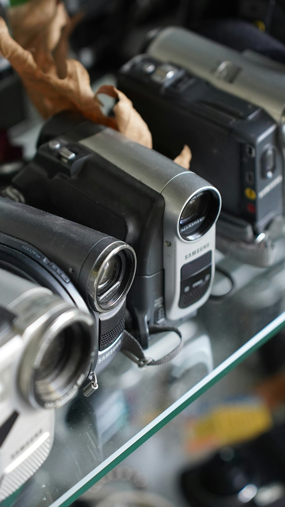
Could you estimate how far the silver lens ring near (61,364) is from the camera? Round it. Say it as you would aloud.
forty-three centimetres
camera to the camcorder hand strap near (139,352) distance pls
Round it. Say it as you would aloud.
fifty-one centimetres
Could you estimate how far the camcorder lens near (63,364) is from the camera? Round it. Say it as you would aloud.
forty-three centimetres
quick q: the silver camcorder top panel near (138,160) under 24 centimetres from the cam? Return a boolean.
false
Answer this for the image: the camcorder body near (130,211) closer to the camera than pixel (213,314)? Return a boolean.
true
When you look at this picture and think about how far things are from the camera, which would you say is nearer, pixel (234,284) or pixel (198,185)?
pixel (198,185)
